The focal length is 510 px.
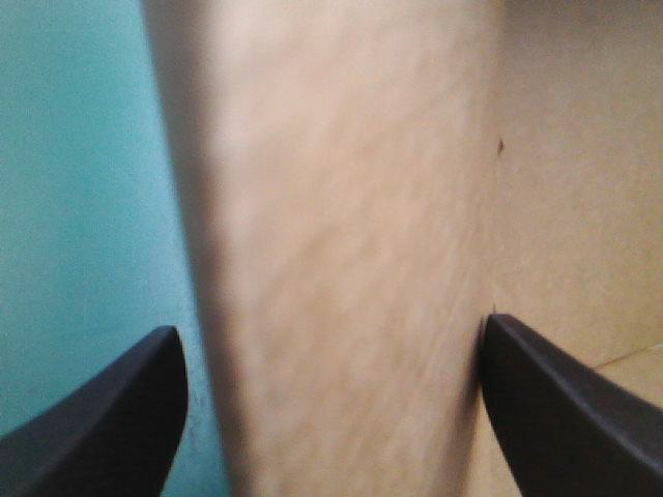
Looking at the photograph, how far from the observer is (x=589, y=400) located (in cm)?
8.0

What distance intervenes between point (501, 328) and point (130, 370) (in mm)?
74

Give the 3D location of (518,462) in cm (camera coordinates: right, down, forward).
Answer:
(3.7, 4.7, 10.2)

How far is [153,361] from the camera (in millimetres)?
100

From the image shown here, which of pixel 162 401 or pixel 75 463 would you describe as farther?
pixel 162 401

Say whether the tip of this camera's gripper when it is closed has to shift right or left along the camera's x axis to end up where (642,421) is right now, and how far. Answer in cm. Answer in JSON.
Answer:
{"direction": "right", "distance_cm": 4.3}

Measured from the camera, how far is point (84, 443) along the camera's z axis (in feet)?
0.245

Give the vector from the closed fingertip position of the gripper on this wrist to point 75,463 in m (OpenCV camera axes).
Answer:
(-0.036, 0.002, -0.048)

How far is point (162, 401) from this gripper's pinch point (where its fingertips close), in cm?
3.9

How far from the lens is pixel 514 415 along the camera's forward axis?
102mm

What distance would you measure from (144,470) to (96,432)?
2.3 cm

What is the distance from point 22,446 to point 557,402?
8.1 cm

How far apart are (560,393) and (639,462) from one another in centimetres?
2.1

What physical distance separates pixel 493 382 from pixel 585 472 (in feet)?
0.116

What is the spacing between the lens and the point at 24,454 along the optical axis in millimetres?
70

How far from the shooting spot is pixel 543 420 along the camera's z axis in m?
0.090

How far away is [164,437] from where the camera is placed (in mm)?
105

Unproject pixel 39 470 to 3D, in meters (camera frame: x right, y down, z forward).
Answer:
(-0.036, 0.031, 0.065)

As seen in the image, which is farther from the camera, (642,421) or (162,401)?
(162,401)

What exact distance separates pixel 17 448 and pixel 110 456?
0.049 feet

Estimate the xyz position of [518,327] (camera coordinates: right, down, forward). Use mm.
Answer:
(40, 22, 107)

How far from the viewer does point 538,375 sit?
0.091m

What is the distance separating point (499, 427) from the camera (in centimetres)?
10.9
